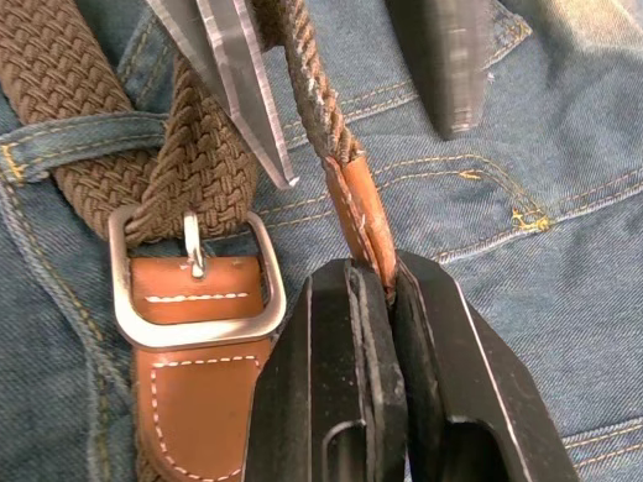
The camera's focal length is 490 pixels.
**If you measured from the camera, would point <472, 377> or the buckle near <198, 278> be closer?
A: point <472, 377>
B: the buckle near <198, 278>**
A

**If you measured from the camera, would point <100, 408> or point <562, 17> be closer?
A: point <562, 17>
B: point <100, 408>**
B

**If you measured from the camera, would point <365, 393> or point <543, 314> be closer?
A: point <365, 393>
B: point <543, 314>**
A

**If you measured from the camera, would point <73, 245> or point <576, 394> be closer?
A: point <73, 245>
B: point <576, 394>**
A

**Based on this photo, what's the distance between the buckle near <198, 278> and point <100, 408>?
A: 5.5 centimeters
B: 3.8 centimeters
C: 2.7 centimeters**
B

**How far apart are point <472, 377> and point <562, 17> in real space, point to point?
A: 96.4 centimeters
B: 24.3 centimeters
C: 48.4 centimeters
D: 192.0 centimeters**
B

